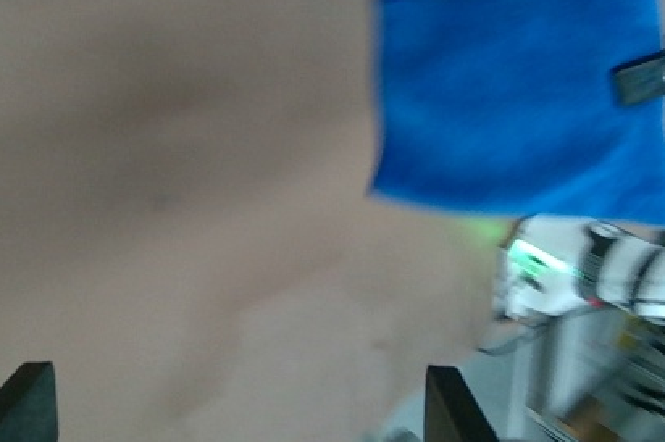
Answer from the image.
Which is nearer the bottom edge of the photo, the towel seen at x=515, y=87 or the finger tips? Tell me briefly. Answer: The finger tips are nearer the bottom of the photo than the towel seen at x=515, y=87.
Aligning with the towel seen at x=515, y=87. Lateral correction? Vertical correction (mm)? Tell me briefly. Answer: Correction is 168 mm to the right and 92 mm up.
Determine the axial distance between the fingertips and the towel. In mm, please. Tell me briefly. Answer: 263 mm forward.
